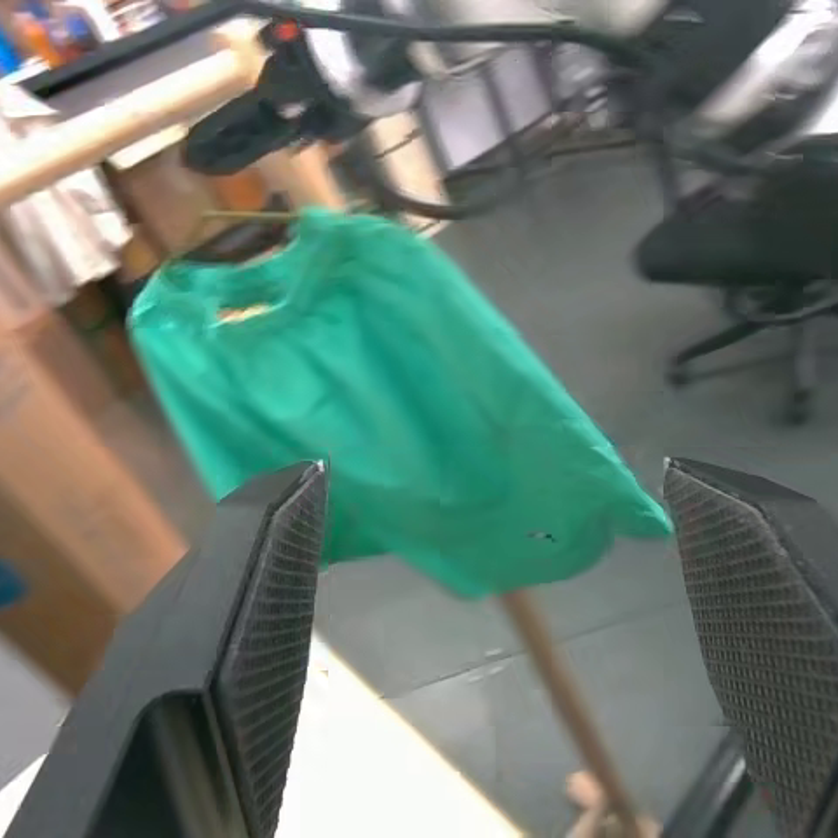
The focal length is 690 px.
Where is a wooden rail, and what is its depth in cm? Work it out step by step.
Position in the image: (41, 149)
Opposite edges: (58, 123), (80, 170)
Apparent span = √((80 - 58)² + (170 - 123)²) = 52 px
Physical span ≈ 3.6 cm
Distance from the camera = focal length · physical span / apparent span = 690 · 3.6 / 52 = 47.8 cm
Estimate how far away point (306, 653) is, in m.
0.09
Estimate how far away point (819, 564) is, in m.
0.07
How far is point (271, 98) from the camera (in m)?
0.32
